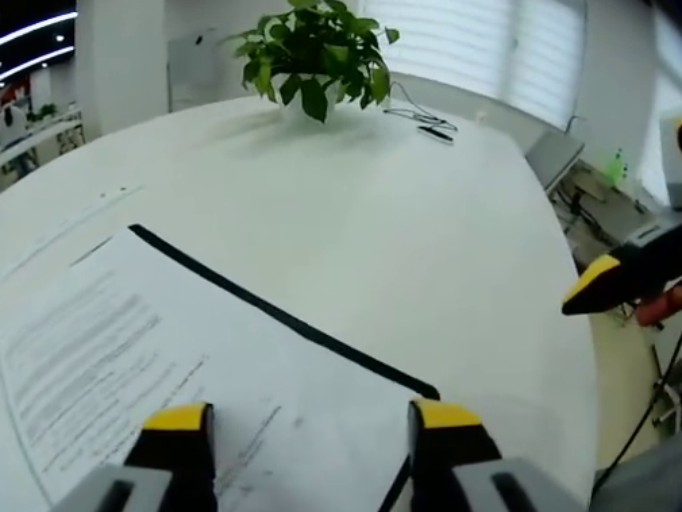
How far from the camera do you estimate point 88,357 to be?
4.64 inches

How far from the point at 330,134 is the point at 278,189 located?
1.006ft

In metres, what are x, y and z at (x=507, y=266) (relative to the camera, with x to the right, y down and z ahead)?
(0.176, 0.009, 0.265)

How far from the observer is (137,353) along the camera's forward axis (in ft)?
0.429

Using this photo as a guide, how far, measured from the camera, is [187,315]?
16.0 cm

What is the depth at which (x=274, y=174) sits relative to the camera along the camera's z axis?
1.202 ft

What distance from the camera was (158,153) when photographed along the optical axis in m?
0.436

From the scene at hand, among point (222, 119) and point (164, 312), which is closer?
point (164, 312)

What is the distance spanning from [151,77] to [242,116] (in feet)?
7.497

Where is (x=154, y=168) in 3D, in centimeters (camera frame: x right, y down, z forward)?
(-29.7, -15.0, 37.5)

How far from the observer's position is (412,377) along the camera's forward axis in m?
0.156

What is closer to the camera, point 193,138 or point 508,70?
point 193,138

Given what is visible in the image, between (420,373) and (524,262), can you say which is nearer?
(420,373)

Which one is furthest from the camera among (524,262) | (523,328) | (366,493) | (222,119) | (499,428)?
(222,119)

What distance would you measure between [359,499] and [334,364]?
0.076 meters

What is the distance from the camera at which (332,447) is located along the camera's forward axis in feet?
0.365

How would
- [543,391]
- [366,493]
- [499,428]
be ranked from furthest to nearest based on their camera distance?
[543,391], [499,428], [366,493]

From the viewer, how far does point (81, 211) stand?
26.3cm

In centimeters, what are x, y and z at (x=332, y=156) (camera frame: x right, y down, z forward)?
(-1.1, -16.6, 45.2)

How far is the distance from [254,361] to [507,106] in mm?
2269

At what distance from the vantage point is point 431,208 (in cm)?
34.0

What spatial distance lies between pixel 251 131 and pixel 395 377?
571 mm
